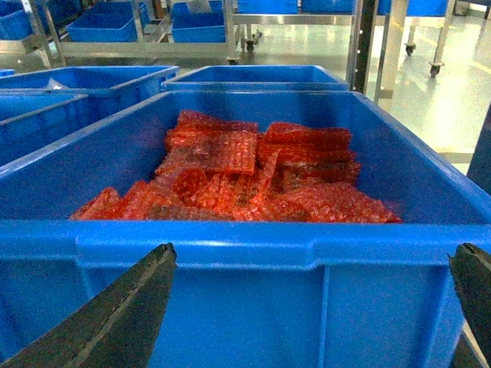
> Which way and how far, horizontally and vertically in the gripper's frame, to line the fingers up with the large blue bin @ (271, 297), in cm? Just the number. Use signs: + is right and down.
[-1.5, 8.8]
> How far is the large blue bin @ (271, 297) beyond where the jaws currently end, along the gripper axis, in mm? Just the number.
59
